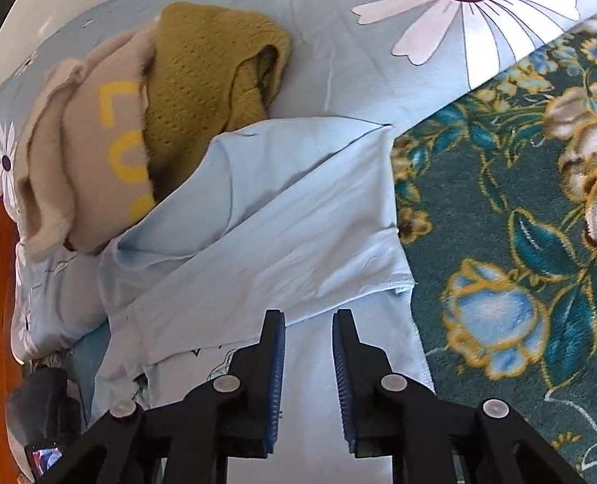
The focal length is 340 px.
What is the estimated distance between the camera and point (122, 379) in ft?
1.307

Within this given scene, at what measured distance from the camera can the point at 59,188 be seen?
275 mm

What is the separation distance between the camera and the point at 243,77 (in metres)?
0.286

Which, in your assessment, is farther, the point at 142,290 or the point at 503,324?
the point at 142,290

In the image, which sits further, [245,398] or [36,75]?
[36,75]

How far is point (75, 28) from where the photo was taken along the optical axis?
70.1cm

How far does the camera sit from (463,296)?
21.3 centimetres

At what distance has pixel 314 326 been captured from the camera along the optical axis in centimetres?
26.8

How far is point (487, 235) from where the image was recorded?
213mm

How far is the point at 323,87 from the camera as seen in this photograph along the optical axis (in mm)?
272

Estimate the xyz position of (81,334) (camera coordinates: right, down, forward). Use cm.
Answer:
(-38.0, 16.3, 48.5)

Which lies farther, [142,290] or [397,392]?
[142,290]

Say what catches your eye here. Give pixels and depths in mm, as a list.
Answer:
- floral blanket (580, 240): 169 mm

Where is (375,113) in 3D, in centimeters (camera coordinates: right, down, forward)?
(6.2, -10.4, 25.3)

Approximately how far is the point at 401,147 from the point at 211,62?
0.215m

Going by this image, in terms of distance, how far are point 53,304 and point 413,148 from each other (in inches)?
24.33

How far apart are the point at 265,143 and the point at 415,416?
244 millimetres

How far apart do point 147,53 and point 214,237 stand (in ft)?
0.723
